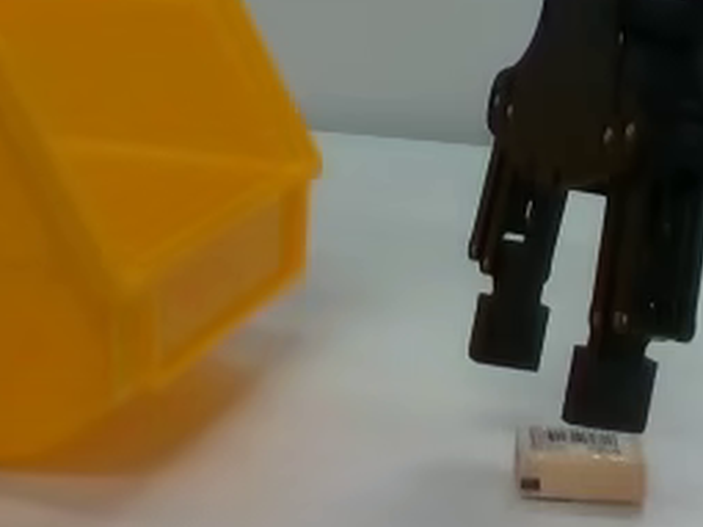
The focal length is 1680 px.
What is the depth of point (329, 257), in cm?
64.2
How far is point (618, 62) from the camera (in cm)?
39.4
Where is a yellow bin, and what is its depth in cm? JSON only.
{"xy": [42, 169], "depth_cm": 40.9}
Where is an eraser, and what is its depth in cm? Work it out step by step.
Pixel: (563, 462)
Edges: (515, 461), (642, 469)
Apparent size = √((642 − 515)² + (469 − 461)²) = 127 px
True size ≈ 3.2 cm
Depth = focal length × true size ÷ apparent size = 1680 × 3.2 ÷ 127 = 42.3 cm
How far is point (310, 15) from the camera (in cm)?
86.4
